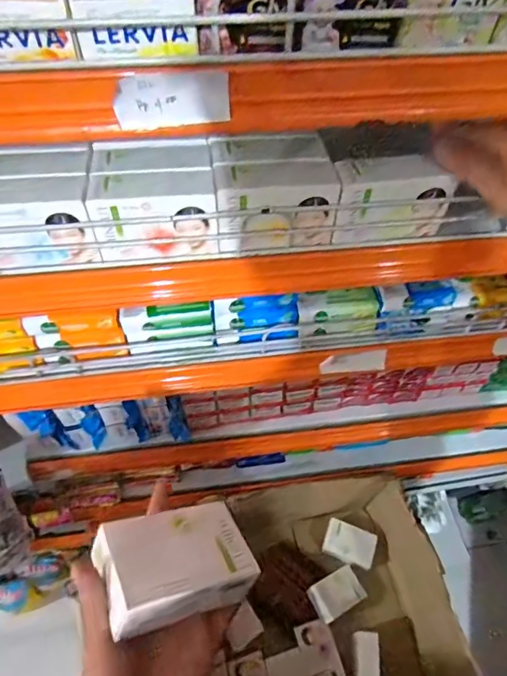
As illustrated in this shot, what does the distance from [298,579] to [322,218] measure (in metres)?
0.778

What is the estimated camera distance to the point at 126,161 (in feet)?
1.175

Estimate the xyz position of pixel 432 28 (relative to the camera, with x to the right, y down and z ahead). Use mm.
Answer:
(102, -177, 266)

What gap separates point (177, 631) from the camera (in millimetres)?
322

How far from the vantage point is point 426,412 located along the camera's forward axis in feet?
2.479

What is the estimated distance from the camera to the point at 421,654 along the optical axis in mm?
822

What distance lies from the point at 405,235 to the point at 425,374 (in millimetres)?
321

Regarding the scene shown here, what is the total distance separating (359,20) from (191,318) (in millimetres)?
282

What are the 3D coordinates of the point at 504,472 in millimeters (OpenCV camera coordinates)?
(538, 288, 1002)

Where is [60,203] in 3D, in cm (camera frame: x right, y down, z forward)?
(-13.7, -9.5, 33.0)

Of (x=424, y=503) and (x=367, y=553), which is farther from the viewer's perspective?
(x=424, y=503)

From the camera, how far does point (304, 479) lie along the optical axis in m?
0.898

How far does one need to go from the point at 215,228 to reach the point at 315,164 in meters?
0.092

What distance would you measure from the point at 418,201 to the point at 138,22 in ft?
0.777

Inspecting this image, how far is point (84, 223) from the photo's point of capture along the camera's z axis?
34.3 cm

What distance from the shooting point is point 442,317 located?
0.510 m

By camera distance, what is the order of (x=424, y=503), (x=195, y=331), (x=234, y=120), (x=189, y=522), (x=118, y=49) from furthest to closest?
(x=424, y=503), (x=195, y=331), (x=189, y=522), (x=234, y=120), (x=118, y=49)

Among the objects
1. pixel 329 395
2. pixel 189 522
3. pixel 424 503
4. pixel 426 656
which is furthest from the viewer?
pixel 424 503

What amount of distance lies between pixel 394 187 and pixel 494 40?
109mm

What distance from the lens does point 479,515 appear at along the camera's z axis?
1.225m

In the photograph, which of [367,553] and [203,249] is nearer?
[203,249]

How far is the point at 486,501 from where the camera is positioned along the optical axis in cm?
119.7
